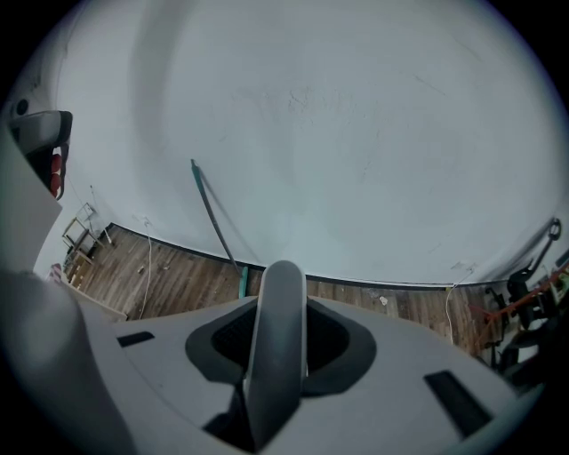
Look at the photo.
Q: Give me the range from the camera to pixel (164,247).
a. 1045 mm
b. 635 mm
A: a
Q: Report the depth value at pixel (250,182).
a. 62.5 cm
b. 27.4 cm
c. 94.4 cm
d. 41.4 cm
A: d
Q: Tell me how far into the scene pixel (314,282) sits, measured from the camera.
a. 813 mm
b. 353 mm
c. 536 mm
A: a
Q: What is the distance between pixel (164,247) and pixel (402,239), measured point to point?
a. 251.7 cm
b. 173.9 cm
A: b
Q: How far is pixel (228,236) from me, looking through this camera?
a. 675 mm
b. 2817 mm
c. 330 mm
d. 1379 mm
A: a
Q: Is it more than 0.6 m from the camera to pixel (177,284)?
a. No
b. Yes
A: b
